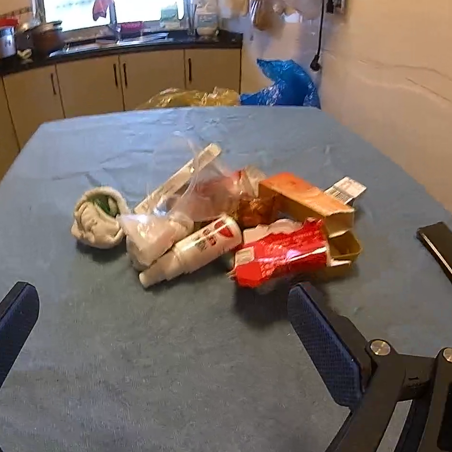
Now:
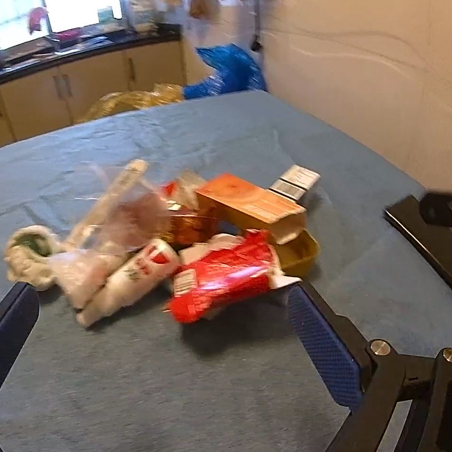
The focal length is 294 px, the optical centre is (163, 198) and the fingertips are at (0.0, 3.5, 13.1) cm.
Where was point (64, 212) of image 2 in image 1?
[127, 184]
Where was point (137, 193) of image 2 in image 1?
[210, 173]
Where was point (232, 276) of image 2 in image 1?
[294, 252]
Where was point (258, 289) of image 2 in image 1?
[315, 265]
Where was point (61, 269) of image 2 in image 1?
[134, 227]
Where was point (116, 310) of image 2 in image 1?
[177, 275]
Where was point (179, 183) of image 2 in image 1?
[245, 174]
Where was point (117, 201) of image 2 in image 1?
[192, 177]
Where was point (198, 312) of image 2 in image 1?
[262, 278]
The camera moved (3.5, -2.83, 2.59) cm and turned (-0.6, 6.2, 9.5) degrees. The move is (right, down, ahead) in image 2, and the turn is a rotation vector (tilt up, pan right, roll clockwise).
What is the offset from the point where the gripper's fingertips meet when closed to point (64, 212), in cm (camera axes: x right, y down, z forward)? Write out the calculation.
Same point in image 1: (127, 184)
Lens distortion: too large to triangulate
Depth ≈ 36.6 cm
Right of the camera ≈ -12.8 cm
Down from the camera ≈ 1.8 cm
From the fingertips = (right, down, depth) - fingertips = (-12.8, 1.8, 36.6) - (0.0, 3.5, 13.1) = (-12.8, -1.7, 23.5) cm
Between the fingers? no
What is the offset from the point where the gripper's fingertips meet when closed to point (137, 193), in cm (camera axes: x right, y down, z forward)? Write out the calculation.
Same point in image 1: (210, 173)
Lens distortion: small
Without the rotation = (210, 173) rotated by (0.6, -6.2, -9.5) degrees = (173, 165)
Disparity in x = 173 - 137 = 36 px
Pixels from centre = 173 - 163 = 10 px
Depth = (focal length × move right - pixels from centre × move ahead) / disparity = (294 × 3.5 - 10 × 2.59) / 36 = (1029 - 25.9) / 36 = 1003.1 / 36 = 27.9 cm
Right of the camera = (x - centre x) × depth / focal length = (137 - 163) × 27.9 / 294 = -2.5 cm
Down from the camera = (y - centre y) × depth / focal length = (193 - 198) × 27.9 / 294 = -0.5 cm
From the fingertips = (right, down, depth) - fingertips = (-2.5, -0.5, 27.9) - (0.0, 3.5, 13.1) = (-2.5, -4.0, 14.8) cm
Between the fingers? no
